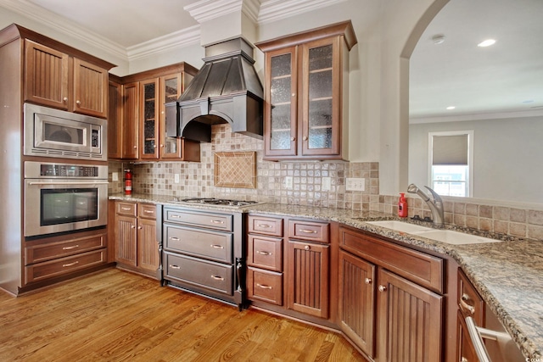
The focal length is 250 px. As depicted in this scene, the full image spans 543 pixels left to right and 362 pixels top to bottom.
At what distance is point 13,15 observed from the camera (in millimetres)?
2703

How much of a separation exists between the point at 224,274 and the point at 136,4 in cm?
298

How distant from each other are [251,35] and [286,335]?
2.94 m

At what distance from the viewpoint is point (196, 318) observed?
84.8 inches

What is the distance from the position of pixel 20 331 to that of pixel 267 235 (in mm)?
2012

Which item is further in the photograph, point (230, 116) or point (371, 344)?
point (230, 116)

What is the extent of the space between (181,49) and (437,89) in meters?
4.34

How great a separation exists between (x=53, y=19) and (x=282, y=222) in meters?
3.57

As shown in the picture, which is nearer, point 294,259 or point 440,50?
point 294,259

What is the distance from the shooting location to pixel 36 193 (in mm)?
2471

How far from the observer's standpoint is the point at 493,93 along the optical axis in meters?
4.72

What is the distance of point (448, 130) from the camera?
6410 millimetres

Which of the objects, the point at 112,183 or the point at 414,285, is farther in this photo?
the point at 112,183

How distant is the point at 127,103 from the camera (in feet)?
11.1

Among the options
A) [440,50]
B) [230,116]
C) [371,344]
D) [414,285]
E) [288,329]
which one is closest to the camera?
[414,285]

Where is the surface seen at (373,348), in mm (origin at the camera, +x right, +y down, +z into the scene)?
(629, 1028, 1558)

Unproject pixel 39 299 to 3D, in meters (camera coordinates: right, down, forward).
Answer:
(-2.20, 1.13, 2.41)

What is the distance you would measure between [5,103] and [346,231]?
11.2 ft

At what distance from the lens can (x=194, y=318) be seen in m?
2.15

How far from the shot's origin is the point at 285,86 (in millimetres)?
2338

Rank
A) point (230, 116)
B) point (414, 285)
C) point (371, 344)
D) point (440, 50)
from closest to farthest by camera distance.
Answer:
point (414, 285), point (371, 344), point (230, 116), point (440, 50)

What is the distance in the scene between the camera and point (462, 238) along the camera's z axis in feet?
4.90

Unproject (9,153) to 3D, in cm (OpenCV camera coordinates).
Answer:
(-254, -27, 246)
